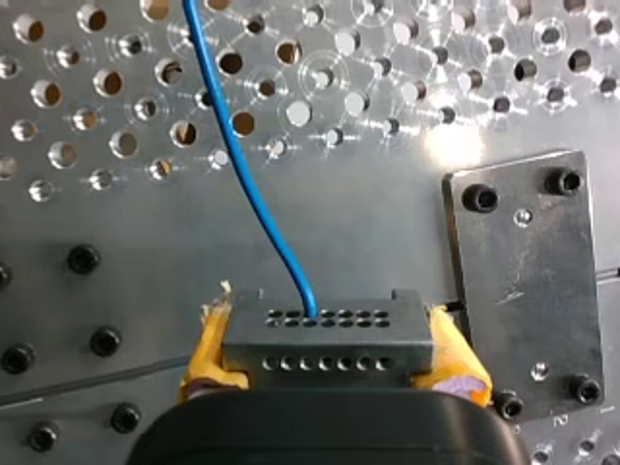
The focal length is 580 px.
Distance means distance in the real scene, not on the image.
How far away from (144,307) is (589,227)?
164mm

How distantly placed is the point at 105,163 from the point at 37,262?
0.041 metres

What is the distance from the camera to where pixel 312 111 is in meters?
0.202

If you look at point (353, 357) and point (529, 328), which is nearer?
point (353, 357)

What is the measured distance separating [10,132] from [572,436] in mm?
237

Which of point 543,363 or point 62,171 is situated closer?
point 62,171

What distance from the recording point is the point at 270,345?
10.9 cm

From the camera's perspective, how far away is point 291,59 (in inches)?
7.84

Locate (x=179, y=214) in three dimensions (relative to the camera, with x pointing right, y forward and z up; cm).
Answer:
(-4.5, 20.3, 0.6)

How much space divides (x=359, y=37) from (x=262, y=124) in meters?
0.044

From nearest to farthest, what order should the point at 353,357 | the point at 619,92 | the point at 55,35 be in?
the point at 353,357, the point at 55,35, the point at 619,92

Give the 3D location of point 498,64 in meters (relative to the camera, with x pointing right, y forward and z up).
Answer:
(0.066, 0.205, 0.058)

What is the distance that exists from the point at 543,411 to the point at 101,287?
0.172m

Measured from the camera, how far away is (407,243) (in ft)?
0.699

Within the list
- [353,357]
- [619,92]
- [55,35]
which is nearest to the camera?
[353,357]

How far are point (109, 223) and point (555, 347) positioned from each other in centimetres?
17.0

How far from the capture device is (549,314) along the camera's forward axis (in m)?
0.218

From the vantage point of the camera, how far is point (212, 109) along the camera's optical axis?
0.197m

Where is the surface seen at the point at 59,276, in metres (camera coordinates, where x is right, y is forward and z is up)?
(-0.086, 0.203, -0.015)

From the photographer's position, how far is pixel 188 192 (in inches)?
7.96

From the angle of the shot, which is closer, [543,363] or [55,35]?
[55,35]

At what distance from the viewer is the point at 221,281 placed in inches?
8.21

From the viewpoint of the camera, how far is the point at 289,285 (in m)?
0.211
